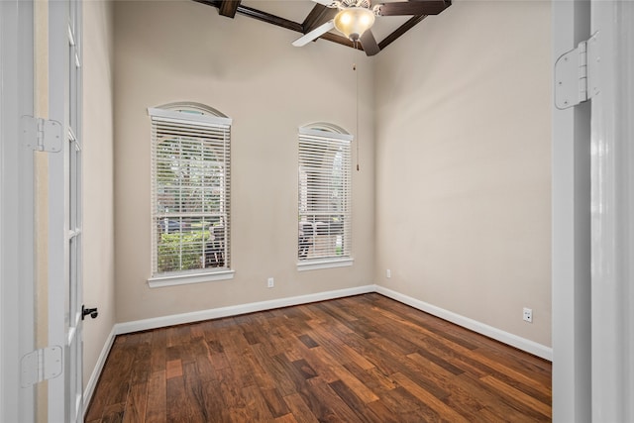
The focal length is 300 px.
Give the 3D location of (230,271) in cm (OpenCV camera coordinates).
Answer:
(-102, 71, 355)

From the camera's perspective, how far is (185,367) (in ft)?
8.04

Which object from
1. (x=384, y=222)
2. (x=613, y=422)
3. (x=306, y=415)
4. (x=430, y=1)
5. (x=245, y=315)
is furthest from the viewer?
(x=384, y=222)

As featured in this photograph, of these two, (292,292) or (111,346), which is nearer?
(111,346)

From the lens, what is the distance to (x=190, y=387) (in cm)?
217

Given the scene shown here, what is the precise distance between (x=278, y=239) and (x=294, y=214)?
1.25ft

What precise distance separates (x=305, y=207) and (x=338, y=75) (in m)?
1.94

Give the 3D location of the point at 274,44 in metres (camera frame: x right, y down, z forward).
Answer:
(-0.54, -2.13, 3.85)

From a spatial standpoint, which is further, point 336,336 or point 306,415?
point 336,336

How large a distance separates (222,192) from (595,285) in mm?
3454

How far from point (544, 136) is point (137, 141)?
3816 mm

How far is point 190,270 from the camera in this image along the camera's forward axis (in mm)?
3416

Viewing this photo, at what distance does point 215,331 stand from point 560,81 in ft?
10.9

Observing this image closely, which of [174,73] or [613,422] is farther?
[174,73]

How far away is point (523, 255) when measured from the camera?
8.82 ft

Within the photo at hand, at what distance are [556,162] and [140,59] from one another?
12.3 feet

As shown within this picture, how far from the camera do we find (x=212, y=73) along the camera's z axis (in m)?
3.49

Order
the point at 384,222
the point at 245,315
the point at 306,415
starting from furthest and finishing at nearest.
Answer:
1. the point at 384,222
2. the point at 245,315
3. the point at 306,415

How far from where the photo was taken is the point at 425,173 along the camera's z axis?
3.69 meters

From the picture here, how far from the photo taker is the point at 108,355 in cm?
262

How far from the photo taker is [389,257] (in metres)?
4.27

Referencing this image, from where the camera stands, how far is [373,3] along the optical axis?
346 cm

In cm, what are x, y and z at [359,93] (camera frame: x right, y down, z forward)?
(62, -174, 447)
